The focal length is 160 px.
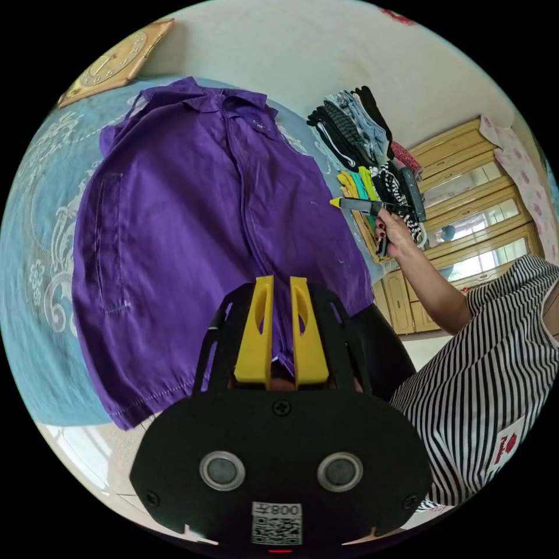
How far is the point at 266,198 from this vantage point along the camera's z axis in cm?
30.1

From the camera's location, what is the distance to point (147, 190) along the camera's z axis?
0.543 feet

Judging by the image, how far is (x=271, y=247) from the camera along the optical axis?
0.931 ft

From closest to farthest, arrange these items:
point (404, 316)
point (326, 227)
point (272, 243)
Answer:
1. point (272, 243)
2. point (326, 227)
3. point (404, 316)

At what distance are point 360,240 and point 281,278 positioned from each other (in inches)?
17.23

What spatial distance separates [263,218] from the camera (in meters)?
0.284

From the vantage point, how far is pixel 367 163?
0.692m

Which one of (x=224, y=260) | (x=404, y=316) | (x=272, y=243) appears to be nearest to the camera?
(x=224, y=260)

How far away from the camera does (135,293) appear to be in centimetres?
14.5

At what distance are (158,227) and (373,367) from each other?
0.542m

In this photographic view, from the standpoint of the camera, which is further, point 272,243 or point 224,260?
point 272,243

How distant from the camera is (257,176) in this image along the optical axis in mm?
295

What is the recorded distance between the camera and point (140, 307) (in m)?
0.146

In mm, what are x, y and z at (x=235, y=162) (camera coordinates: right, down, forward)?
(-92, -244, 268)

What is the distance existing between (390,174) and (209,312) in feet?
2.497

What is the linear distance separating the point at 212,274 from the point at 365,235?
0.601 metres

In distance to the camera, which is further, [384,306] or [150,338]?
[384,306]

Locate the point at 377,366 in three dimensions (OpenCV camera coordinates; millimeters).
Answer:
(260, 222, 365)

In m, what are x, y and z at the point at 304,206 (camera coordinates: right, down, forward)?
(0.061, -0.201, 0.395)

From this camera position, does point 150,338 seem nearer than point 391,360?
Yes

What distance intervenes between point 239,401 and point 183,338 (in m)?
0.158

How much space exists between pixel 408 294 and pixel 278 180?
5.996 feet

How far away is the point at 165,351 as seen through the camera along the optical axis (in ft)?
0.500
